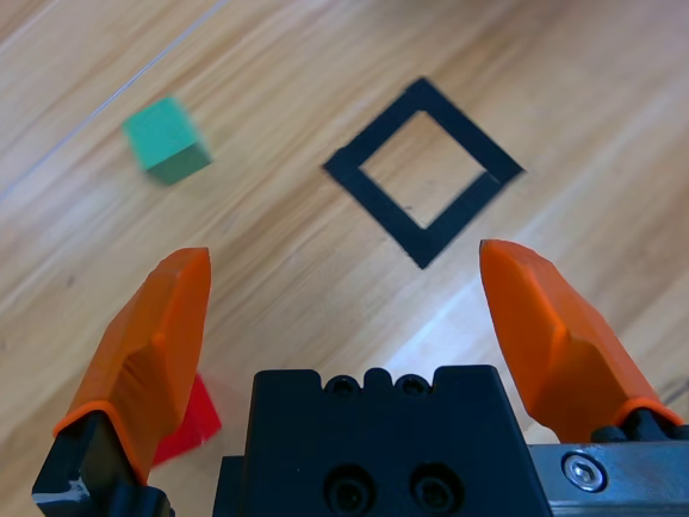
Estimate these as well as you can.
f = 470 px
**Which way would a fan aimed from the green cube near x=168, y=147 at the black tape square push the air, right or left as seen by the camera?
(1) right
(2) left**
(1) right

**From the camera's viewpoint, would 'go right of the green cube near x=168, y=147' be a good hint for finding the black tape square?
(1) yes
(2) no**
(1) yes

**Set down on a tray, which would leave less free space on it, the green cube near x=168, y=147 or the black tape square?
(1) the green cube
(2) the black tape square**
(2) the black tape square

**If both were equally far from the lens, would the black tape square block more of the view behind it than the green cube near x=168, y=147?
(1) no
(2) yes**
(2) yes

